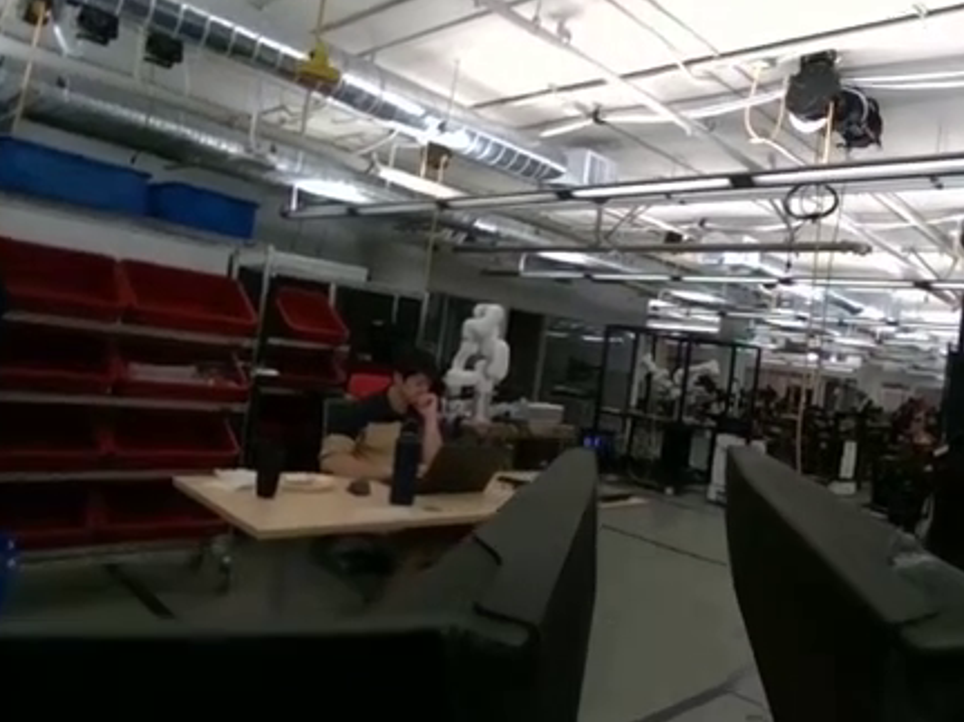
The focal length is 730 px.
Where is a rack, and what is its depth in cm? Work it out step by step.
Position in the image: (660, 421)
Endpoints: (595, 401), (752, 423)
Apparent size = √((752 − 595)² + (423 − 401)²) = 159 px
Physical size ≈ 126.1 cm
Distance = focal length × physical size / apparent size = 730 × 126.1 / 159 = 578.9 cm
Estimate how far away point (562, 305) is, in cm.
587.2
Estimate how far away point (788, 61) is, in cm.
377.2
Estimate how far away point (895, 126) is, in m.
4.293
